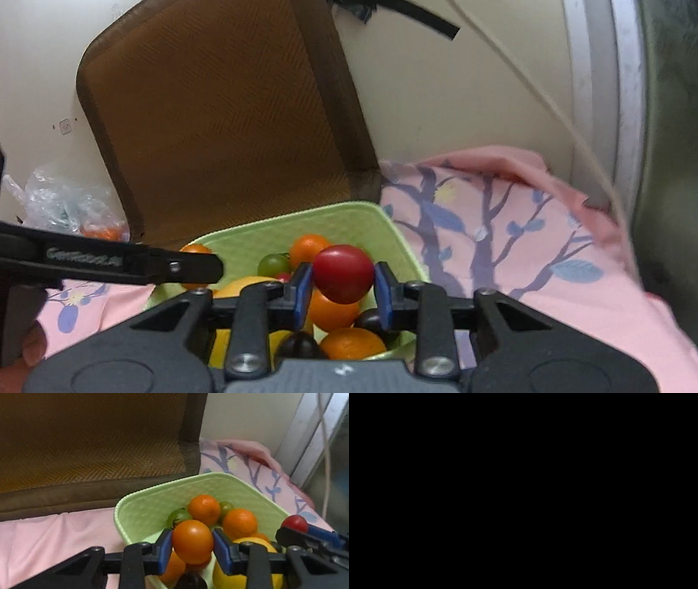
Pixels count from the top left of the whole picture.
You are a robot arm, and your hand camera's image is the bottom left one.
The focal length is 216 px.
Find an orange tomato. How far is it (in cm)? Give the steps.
Location: (192, 540)
Edge pixels: (192, 519), (192, 565)
Span in the image = 565 - 519 = 46 px
Physical span ≈ 3.2 cm
Distance from the camera = focal length * physical span / span in the image = 216 * 3.2 / 46 = 15.0 cm
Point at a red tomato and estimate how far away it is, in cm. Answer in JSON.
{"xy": [294, 523], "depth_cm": 18.7}
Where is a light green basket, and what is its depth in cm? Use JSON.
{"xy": [144, 507], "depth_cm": 20.9}
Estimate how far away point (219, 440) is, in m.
0.397
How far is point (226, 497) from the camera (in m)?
0.284
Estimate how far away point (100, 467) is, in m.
0.273
